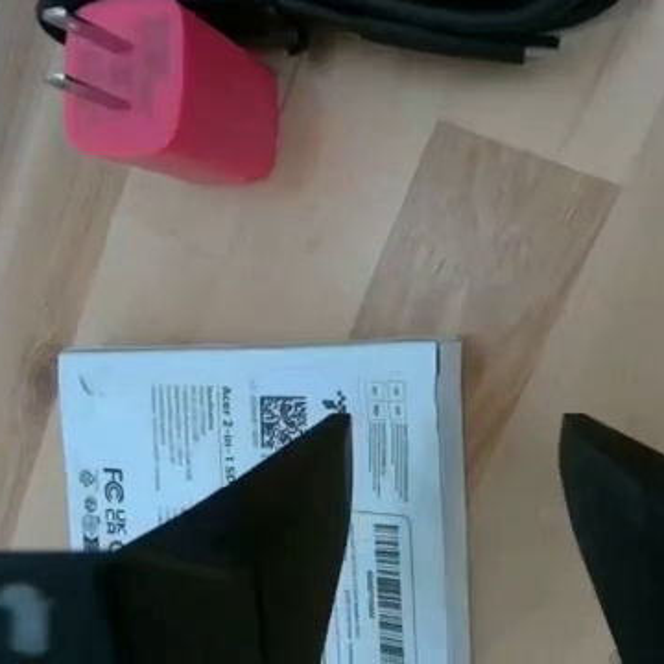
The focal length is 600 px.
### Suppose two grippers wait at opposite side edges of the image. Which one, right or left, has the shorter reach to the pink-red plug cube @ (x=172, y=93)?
left

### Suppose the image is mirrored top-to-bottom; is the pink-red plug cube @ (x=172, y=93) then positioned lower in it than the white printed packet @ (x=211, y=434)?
yes

